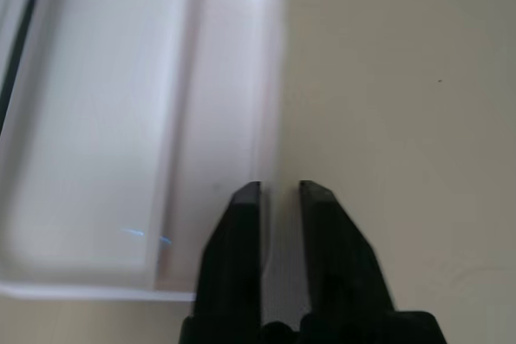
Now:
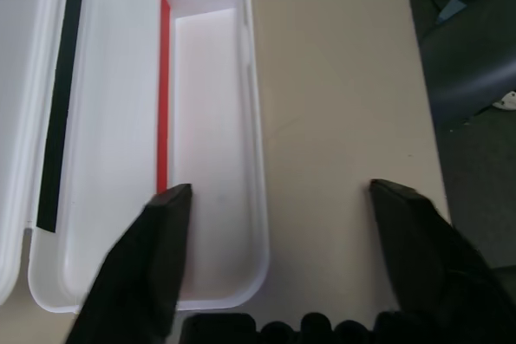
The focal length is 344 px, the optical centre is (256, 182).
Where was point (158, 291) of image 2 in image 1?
on the gripper
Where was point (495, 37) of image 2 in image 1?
out of view
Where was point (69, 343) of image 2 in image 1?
on the gripper
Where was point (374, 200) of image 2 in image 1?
on the gripper
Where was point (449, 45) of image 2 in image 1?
out of view
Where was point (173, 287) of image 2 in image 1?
on the gripper
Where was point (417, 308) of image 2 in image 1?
on the gripper
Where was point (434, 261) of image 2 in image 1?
on the gripper
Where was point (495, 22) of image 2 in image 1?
out of view
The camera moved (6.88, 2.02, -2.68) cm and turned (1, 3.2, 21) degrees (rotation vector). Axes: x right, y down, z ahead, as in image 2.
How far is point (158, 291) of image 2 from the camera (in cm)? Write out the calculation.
Same point in image 1: it moves with the camera, so can't triangulate
Estimated depth ≈ 8.7 cm
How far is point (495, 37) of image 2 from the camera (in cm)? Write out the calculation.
Same point in image 1: out of view, so can't triangulate
Estimated depth ≈ 27.3 cm
